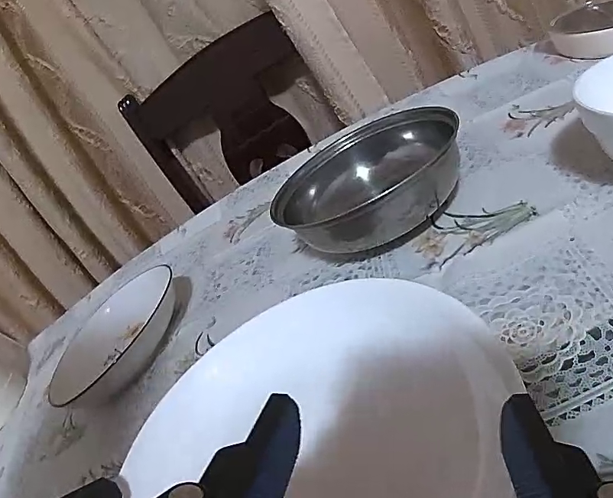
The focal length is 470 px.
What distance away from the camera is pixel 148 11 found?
2.507 feet

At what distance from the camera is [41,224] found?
926 mm

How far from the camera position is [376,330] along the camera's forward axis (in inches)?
8.11

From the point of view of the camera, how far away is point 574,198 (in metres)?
0.239

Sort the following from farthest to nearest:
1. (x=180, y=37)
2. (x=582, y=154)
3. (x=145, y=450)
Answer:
1. (x=180, y=37)
2. (x=582, y=154)
3. (x=145, y=450)

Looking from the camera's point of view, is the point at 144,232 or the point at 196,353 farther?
the point at 144,232

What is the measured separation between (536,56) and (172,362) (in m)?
0.486

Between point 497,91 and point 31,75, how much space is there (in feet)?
2.818

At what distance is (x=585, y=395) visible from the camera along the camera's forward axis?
0.146 m

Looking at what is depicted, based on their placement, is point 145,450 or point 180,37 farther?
point 180,37

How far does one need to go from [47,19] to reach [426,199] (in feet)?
2.875

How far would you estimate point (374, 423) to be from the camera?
0.616ft

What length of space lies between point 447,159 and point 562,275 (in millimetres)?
102

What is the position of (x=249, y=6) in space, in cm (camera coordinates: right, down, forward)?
(-12.0, -43.2, 76.6)

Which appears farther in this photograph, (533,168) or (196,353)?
(196,353)

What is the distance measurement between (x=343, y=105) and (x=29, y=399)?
2.074 ft

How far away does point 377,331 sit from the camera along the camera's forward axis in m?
0.205

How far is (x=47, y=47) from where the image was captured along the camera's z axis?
0.779 m

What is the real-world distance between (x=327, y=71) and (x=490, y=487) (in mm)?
666

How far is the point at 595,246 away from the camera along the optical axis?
0.201 meters

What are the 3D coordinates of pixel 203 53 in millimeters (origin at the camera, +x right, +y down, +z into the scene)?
(-195, -345, 778)

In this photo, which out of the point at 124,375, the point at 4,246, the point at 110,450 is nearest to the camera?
the point at 110,450

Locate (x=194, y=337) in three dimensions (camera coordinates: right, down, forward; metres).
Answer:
(-0.094, 0.071, 0.376)
